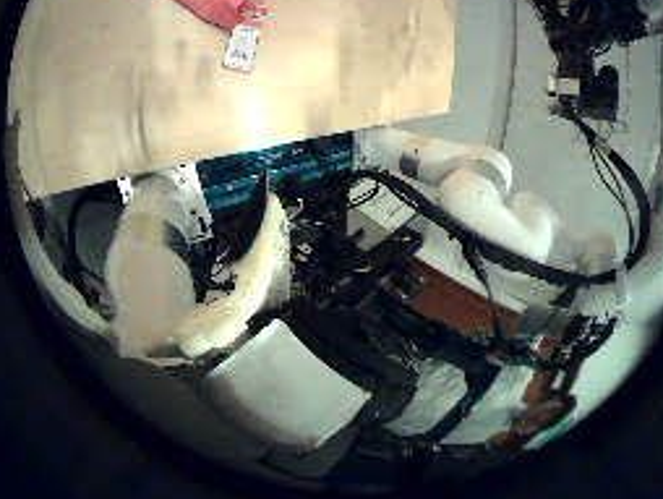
What's the camera's distance to the point at (x=340, y=87)?
Around 25 cm.
What is the distance between the camera and the point at (x=418, y=299)?
Around 150 cm.
Tell me how far into the scene the point at (x=199, y=61) sits, measured from the camera.
Around 14 cm.
